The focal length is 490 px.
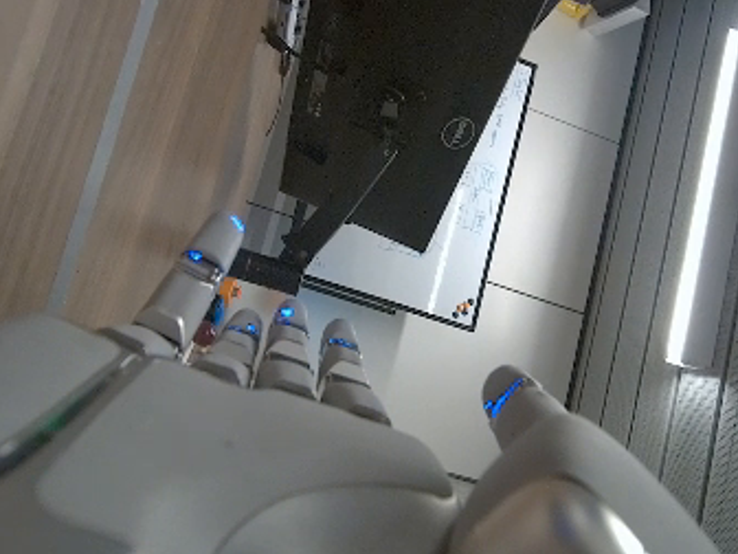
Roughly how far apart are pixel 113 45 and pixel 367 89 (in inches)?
27.07

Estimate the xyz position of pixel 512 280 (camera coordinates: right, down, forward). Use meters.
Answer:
(0.696, 0.015, 2.303)

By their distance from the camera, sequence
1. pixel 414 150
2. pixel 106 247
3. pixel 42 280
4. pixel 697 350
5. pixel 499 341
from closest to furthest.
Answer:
1. pixel 42 280
2. pixel 106 247
3. pixel 414 150
4. pixel 697 350
5. pixel 499 341

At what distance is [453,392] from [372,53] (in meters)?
1.680

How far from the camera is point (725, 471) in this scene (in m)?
1.453

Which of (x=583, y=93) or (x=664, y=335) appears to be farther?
(x=583, y=93)

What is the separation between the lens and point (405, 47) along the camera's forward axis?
0.832 metres

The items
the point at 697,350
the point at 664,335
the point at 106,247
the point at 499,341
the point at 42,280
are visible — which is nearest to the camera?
the point at 42,280

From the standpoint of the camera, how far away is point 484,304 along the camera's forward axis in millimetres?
2290

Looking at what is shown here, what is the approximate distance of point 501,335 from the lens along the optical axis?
2.287m

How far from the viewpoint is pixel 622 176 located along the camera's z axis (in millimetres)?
2319

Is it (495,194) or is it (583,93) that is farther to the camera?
(583,93)

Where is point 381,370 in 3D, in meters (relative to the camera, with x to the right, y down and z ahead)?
(0.061, 0.392, 2.207)

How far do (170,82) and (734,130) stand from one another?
6.432ft

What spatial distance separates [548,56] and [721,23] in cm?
71.4

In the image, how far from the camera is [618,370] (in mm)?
2003

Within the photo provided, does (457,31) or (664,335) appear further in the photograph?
(664,335)

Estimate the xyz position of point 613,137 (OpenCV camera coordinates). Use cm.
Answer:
(123.7, -64.8, 239.0)

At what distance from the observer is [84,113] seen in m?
0.243

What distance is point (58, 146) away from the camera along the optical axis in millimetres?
228

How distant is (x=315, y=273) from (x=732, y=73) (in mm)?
1650

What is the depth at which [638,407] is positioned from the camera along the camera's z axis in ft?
6.086

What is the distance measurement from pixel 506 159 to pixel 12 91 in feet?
6.246
